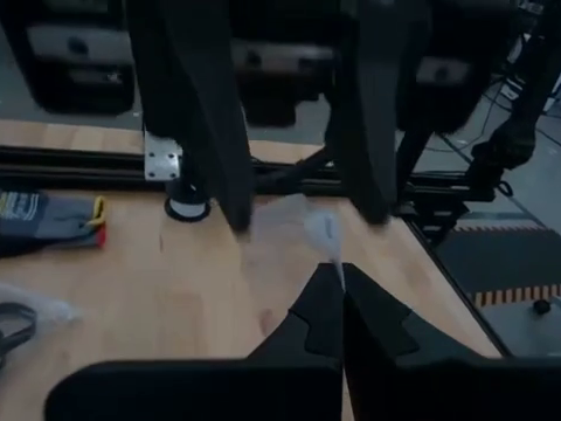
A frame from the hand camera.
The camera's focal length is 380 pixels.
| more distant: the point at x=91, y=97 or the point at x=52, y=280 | The point at x=52, y=280 |
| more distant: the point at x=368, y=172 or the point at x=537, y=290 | The point at x=537, y=290 |
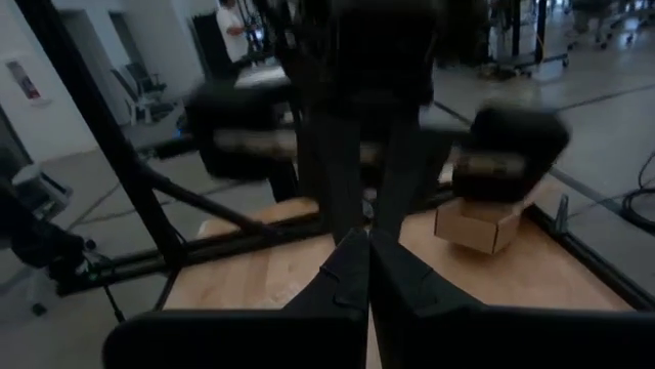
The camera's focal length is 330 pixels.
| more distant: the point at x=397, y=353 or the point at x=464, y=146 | The point at x=464, y=146 |
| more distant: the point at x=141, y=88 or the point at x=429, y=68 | The point at x=141, y=88 |
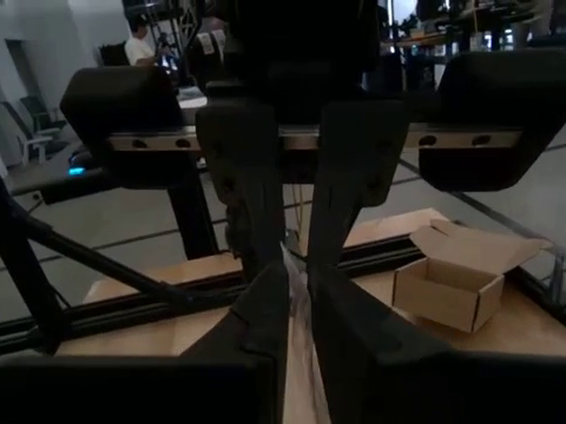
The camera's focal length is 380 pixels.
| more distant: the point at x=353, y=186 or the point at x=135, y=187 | The point at x=135, y=187 |
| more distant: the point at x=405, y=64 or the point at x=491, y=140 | The point at x=405, y=64 |
